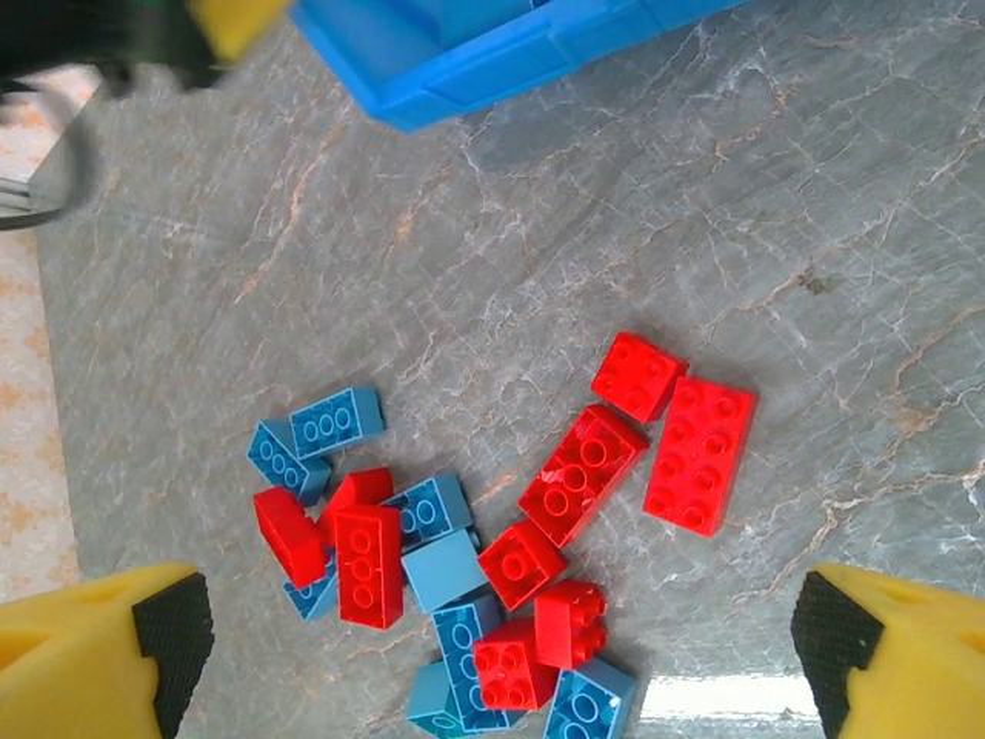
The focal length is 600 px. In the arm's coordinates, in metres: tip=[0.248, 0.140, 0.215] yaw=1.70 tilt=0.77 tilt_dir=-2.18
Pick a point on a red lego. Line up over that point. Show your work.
Red lego: pixel (601, 450)
Where the gripper would land: (776, 458)
Error right in the image ≈ -0.076 m
Error up in the image ≈ 0.000 m
Image right, in the arm's axes = (cos(yaw), sin(yaw)) = (cos(1.70), sin(1.70)) = (-0.129, 0.992)
Image up, in the arm's axes = (-sin(yaw), cos(yaw)) = (-0.992, -0.129)
Move = error right · image right + error up · image up = -0.076 · (-0.129, 0.992) + 0.000 · (-0.992, -0.129) = (0.010, -0.075) m
New position = tip + move = (0.248, 0.140) + (0.010, -0.075) = (0.258, 0.065) m
Length of the move = √(0.010² + (-0.075)²) = 0.076 m
Already lined up (within 0.02 m)? 0.076 ≥ 0.02, so no
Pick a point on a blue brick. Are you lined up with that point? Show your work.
Blue brick: pixel (343, 419)
Where the gripper would land: (776, 458)
Error right in the image ≈ -0.248 m
Error up in the image ≈ 0.010 m
Image right, in the arm's axes = (cos(yaw), sin(yaw)) = (cos(1.70), sin(1.70)) = (-0.129, 0.992)
Image up, in the arm's axes = (-sin(yaw), cos(yaw)) = (-0.992, -0.129)
Move = error right · image right + error up · image up = -0.248 · (-0.129, 0.992) + 0.010 · (-0.992, -0.129) = (0.022, -0.247) m
New position = tip + move = (0.248, 0.140) + (0.022, -0.247) = (0.270, -0.107) m
Length of the move = √(0.022² + (-0.247)²) = 0.248 m
Lined up (within 0.02 m)? 0.248 ≥ 0.02, so no
